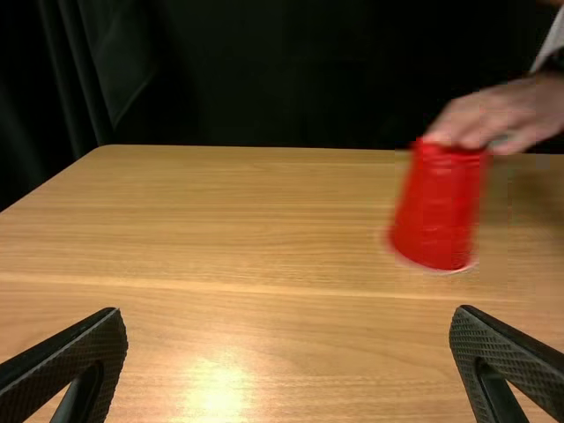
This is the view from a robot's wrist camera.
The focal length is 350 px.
estimated 3D distance, the table at [216, 388] to the point at [215, 344] (millimetres): 37
the table at [216, 388] depth estimate (millimetres): 240
how much farther the point at [175, 28] is than the point at [362, 268] (millimetres): 242
straight-line distance the point at [247, 18] to the point at [328, 299] (millimetres): 490
the point at [190, 129] camera depth (millimetres): 670
the point at [215, 344] depth estimate (millimetres): 270
farther target (the point at [247, 18], the point at [328, 299]): point at [247, 18]
